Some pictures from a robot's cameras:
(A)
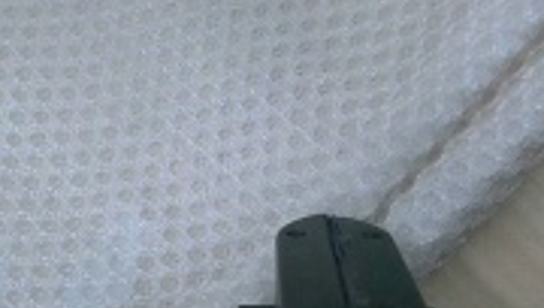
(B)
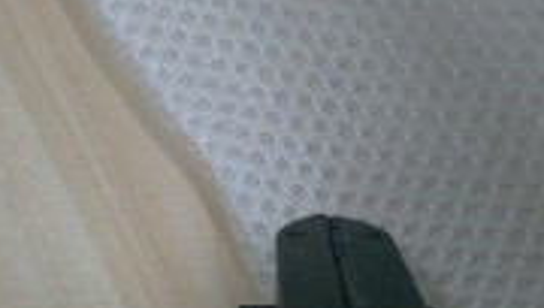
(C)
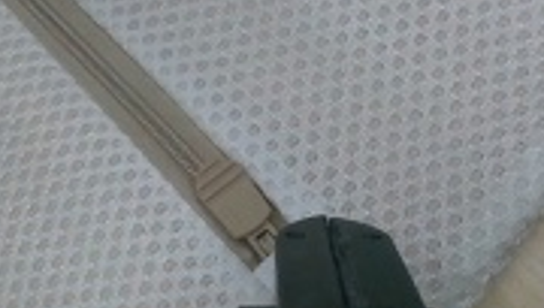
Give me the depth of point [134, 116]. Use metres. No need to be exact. 0.15
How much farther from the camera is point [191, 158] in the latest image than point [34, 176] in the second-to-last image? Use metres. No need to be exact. 0.02
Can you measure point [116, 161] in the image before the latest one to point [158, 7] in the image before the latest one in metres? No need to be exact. 0.03
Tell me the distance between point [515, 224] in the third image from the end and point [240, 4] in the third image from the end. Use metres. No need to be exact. 0.07
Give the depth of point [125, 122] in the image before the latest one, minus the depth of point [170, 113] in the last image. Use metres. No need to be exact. -0.02
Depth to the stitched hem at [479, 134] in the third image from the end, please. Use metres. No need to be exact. 0.10
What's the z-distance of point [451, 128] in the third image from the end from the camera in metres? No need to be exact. 0.10
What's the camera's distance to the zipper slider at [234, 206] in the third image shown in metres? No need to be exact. 0.14
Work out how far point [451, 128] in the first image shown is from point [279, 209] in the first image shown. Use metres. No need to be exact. 0.03
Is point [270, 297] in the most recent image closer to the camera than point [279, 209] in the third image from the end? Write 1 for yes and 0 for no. 0
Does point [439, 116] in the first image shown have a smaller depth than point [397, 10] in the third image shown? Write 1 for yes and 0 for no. 1
